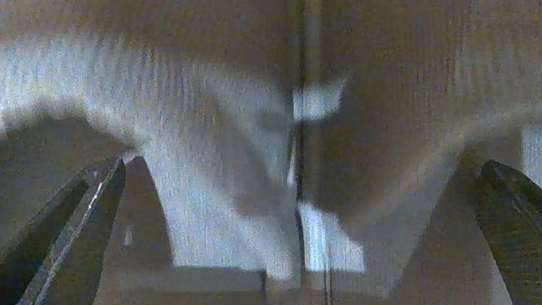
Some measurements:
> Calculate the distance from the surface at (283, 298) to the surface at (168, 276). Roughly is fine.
Looks like 0.03 metres.
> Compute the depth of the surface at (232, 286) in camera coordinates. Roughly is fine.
Around 0.13 metres.
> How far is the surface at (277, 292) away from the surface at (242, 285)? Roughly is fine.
Estimated: 0.01 metres.
